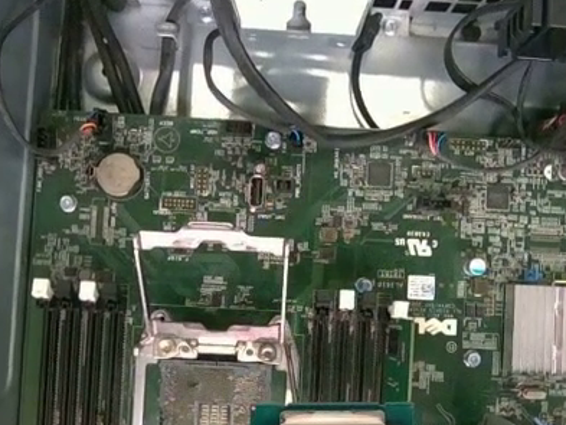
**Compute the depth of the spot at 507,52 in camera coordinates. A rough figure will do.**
234 millimetres.

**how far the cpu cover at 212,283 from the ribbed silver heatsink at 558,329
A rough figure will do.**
162 millimetres.

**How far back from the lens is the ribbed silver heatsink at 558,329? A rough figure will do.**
257 millimetres.

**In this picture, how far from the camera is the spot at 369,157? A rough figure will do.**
276 millimetres.

